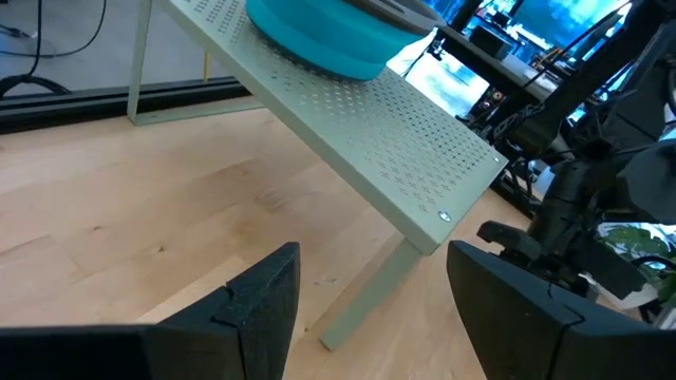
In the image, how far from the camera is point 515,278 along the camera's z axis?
0.077 meters

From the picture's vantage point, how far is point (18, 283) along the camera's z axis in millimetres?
222

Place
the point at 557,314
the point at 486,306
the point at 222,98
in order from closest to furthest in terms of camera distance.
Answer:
the point at 557,314 < the point at 486,306 < the point at 222,98

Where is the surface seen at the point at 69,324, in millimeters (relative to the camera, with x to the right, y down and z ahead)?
(-175, 84, 218)

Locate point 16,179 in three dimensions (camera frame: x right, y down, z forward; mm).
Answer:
(-258, -11, 269)

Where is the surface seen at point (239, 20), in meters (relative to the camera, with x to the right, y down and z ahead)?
(-0.089, -0.153, 0.299)

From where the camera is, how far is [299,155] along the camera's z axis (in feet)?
1.535

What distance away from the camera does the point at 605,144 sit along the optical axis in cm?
35.1

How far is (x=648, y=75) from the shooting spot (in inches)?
14.60

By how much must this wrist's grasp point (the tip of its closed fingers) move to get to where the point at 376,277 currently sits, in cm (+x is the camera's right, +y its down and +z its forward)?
(1.4, 3.7, 12.1)

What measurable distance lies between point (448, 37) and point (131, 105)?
3.602ft

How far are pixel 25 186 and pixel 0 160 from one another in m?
0.033

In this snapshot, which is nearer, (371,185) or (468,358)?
(371,185)

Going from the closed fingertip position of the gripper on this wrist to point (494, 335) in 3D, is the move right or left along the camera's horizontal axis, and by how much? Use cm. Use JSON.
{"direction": "right", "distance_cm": 2.6}

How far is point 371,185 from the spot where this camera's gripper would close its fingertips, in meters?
0.103

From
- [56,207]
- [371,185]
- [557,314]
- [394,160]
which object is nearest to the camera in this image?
[557,314]

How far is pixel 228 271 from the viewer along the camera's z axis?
296 mm

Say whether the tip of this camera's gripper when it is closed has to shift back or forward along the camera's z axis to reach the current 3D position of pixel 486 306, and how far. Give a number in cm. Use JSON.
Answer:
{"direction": "back", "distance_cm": 2.7}

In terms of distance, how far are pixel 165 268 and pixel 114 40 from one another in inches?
88.99

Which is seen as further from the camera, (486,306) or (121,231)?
(121,231)

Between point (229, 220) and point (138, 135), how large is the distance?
0.457 feet

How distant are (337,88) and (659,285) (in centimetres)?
60.1

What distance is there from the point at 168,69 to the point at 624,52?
1.987 meters

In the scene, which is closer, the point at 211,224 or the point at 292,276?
the point at 292,276

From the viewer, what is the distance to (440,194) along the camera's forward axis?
239 mm

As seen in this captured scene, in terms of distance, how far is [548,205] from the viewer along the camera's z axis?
1.226ft

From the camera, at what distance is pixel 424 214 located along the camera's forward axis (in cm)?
20.9
